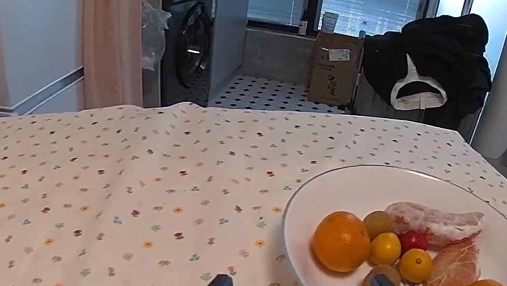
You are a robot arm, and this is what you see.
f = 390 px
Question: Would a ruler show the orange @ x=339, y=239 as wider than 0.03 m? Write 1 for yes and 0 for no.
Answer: 1

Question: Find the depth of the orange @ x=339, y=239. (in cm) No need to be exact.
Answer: 26

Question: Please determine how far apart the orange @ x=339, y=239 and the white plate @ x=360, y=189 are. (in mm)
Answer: 84

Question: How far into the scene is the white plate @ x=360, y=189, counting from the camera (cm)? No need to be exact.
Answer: 33

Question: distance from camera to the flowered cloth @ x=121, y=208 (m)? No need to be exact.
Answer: 0.29

